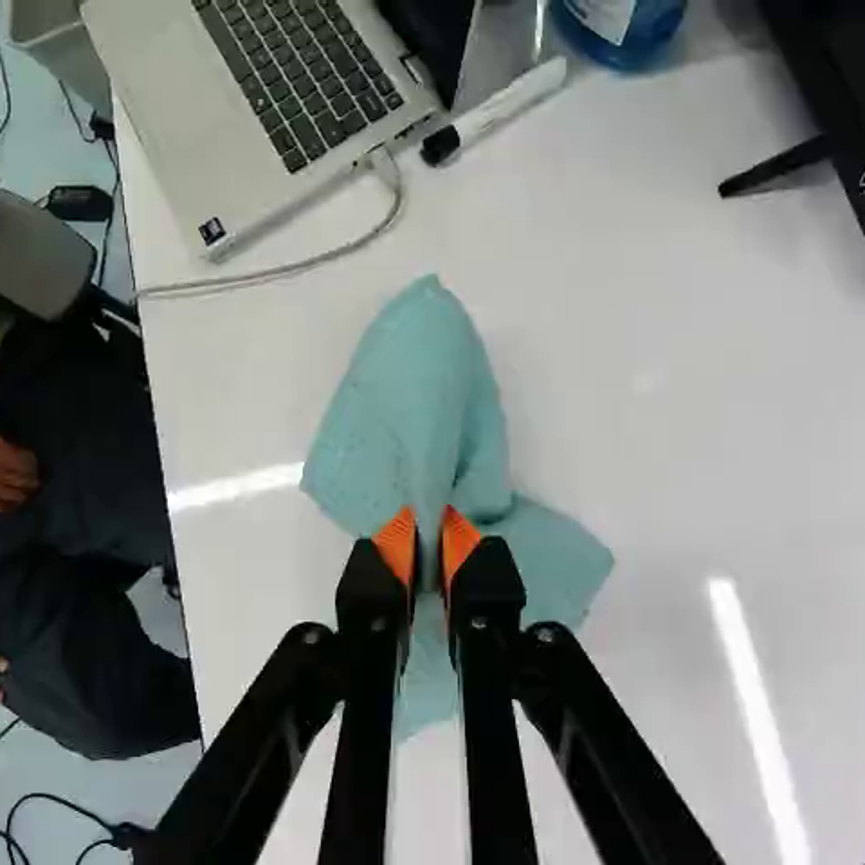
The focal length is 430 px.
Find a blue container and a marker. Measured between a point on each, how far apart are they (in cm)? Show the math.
Blue container: pixel (620, 35), depth ≈ 28.7 cm
Marker: pixel (545, 80), depth ≈ 31.0 cm
Offset across the image ≈ 4.8 cm
Depth offset = 31.0 - 28.7 = 2.3 cm
Total distance = √(offset across the image² + depth offset²) = √(4.8² + 2.3²) = 5.3 cm
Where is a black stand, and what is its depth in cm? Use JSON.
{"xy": [813, 152], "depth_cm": 26.1}
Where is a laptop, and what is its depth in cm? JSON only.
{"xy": [256, 100], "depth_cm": 33.7}
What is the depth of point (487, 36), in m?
0.332
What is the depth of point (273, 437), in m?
0.307
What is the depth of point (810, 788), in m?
0.237
